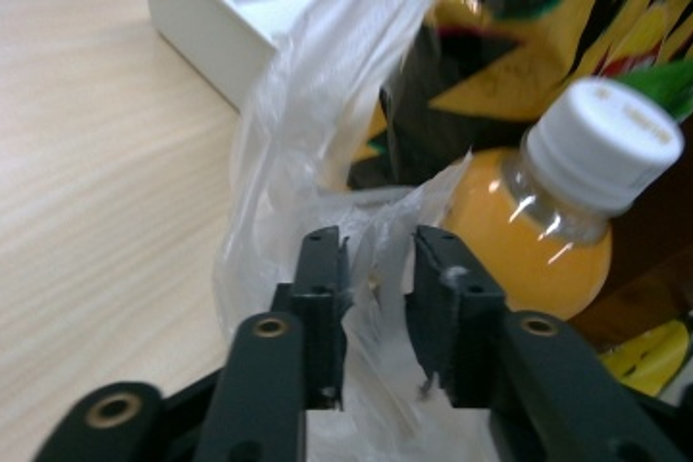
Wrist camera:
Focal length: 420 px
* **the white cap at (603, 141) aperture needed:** 32 mm.
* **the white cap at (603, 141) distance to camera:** 92 mm.
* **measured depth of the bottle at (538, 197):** 111 mm.
